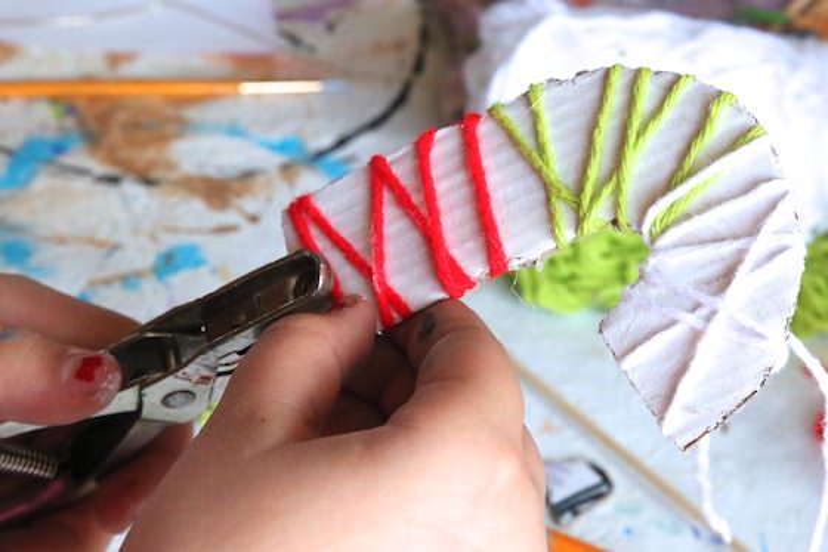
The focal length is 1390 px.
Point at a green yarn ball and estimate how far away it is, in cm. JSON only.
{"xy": [584, 273], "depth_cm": 46.9}
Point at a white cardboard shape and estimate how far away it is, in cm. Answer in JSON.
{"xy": [683, 274], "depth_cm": 31.2}
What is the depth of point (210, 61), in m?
0.576
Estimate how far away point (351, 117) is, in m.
0.552
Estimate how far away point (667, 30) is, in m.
0.500
